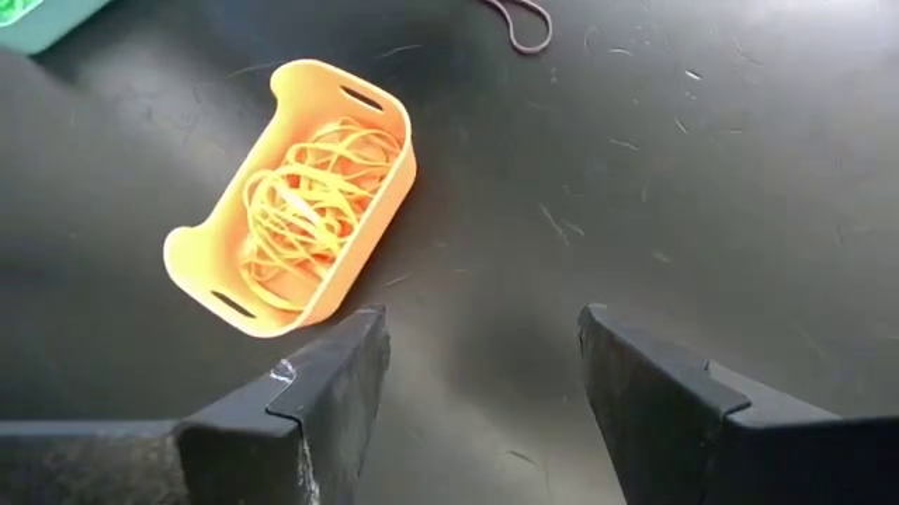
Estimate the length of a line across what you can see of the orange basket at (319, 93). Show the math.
Physical span ≈ 16.1 cm
Edges: (223, 317), (374, 85)
Apparent span = √((374 - 223)² + (317 - 85)²) = 277 px
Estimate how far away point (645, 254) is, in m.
0.29
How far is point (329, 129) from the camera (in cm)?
31.5
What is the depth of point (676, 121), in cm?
30.0
